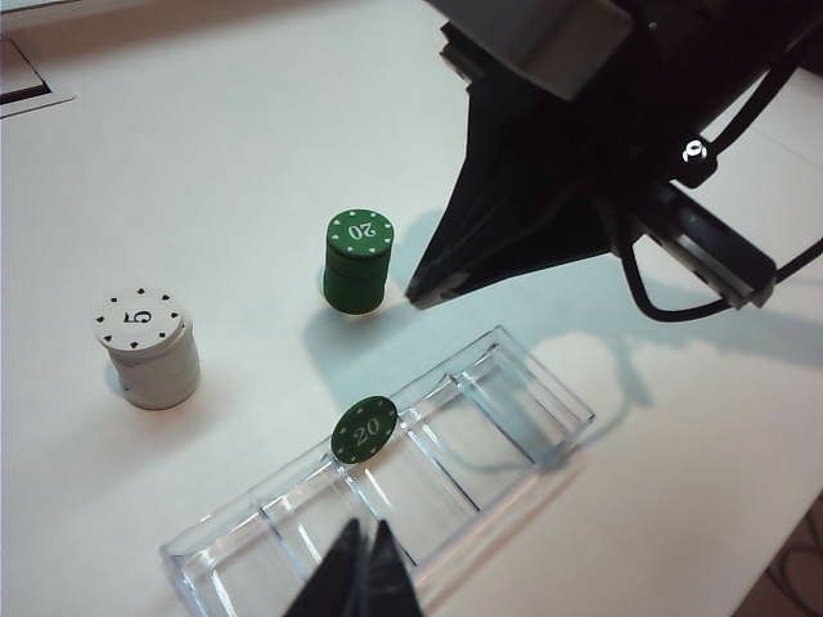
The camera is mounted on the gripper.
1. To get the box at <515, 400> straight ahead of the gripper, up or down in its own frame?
In the gripper frame, the vertical direction toward the box at <515, 400> is down.
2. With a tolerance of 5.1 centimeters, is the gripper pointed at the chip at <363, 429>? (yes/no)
No
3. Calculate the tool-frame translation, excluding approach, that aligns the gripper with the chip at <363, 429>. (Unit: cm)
Shift 2.1 centimeters to the left and 11.0 centimeters down.
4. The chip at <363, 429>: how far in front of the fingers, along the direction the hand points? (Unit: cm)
Around 15.6 centimeters to go.
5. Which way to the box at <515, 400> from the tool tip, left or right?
Confirmed: right.
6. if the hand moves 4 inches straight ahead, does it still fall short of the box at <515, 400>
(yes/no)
Yes
